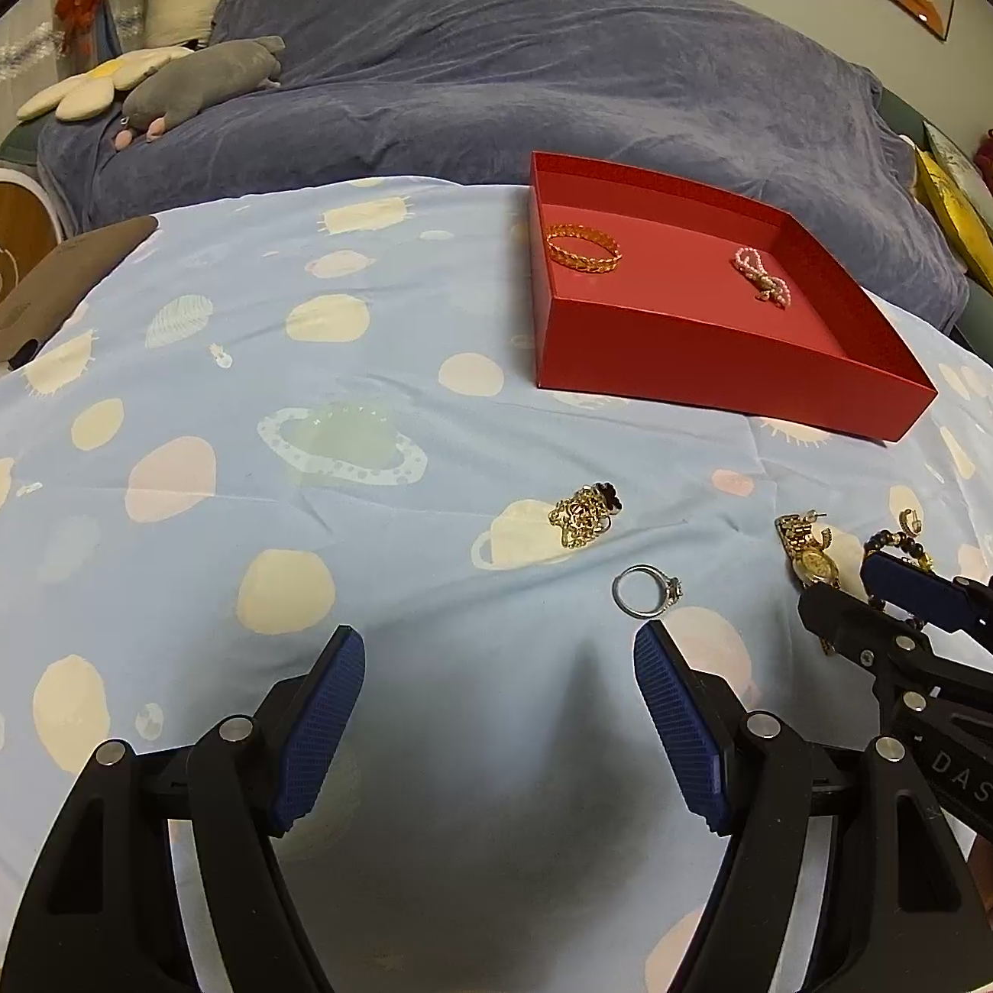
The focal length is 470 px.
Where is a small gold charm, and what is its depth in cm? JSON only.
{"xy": [585, 515], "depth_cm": 17.6}
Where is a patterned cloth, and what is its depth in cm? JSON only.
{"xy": [292, 425], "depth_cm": 18.3}
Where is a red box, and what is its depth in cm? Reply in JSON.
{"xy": [674, 325], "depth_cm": 17.5}
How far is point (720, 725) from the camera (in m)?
0.07
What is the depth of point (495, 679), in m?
0.14
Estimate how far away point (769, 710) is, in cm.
14.1
